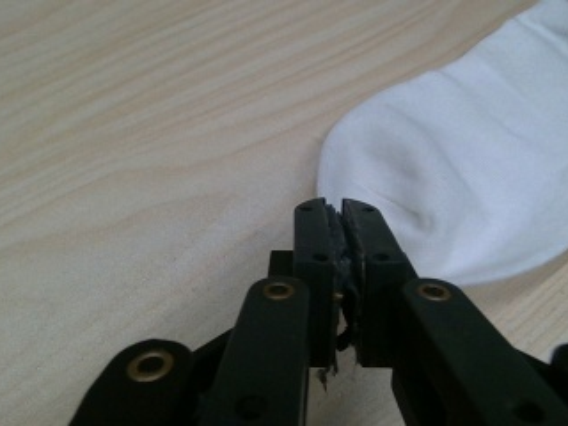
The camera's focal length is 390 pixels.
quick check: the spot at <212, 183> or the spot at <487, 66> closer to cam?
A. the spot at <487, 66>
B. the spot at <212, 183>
B
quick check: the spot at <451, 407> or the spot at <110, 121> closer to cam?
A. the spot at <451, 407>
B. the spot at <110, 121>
A
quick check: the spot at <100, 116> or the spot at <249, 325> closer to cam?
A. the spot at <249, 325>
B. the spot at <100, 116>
A
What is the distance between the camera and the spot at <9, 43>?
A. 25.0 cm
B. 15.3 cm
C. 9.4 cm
B
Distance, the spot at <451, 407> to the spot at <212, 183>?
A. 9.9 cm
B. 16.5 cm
A
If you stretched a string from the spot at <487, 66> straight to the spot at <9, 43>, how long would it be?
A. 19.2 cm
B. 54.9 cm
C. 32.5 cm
A
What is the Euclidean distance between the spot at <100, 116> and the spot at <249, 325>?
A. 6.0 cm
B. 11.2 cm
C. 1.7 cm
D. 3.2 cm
B
